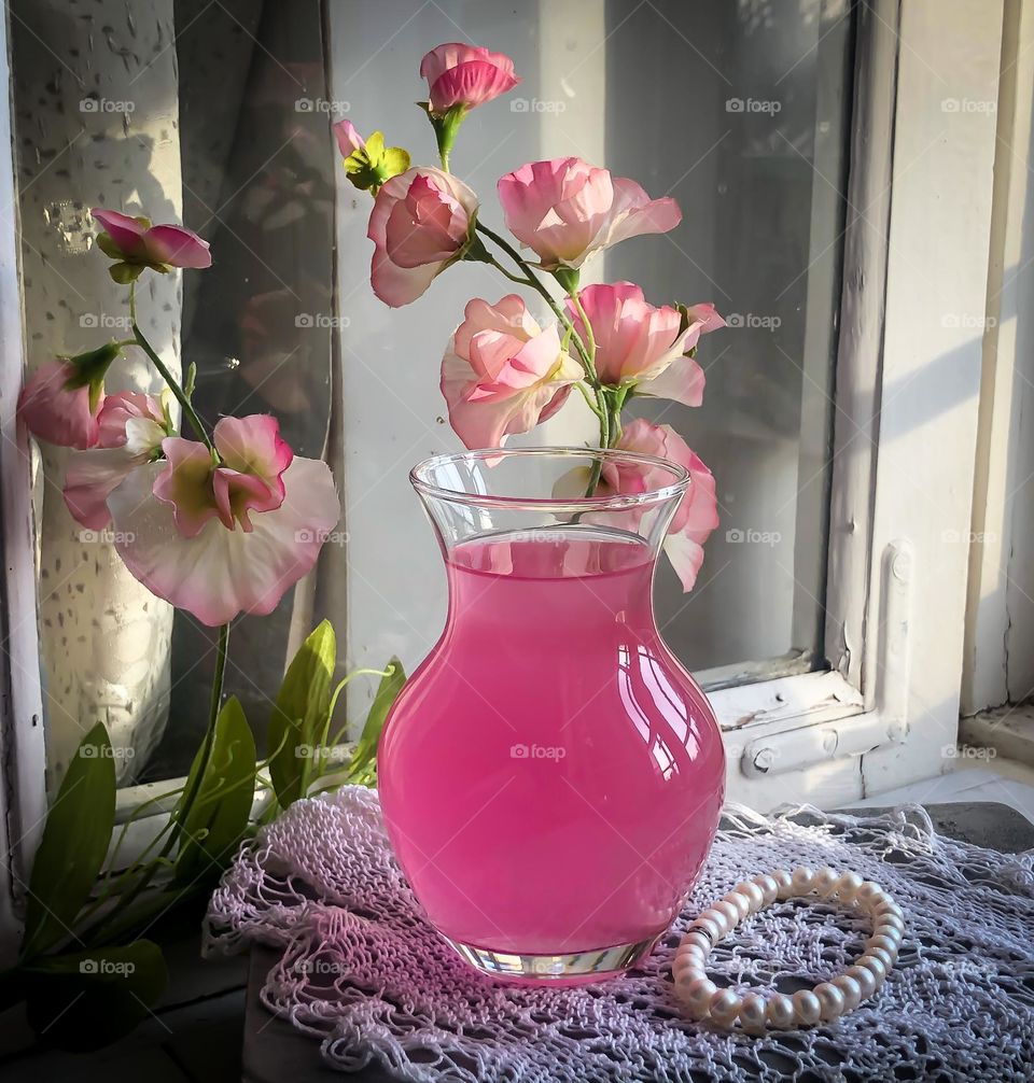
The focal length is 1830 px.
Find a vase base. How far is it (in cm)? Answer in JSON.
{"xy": [556, 964], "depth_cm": 54.5}
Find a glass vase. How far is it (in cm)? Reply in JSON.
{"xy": [552, 721], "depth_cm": 53.0}
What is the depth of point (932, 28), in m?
0.78
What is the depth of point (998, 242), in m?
0.85
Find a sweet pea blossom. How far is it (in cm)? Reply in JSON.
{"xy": [224, 520], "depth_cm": 56.9}
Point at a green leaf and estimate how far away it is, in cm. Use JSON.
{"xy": [71, 844], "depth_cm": 62.5}
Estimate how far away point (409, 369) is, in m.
0.74
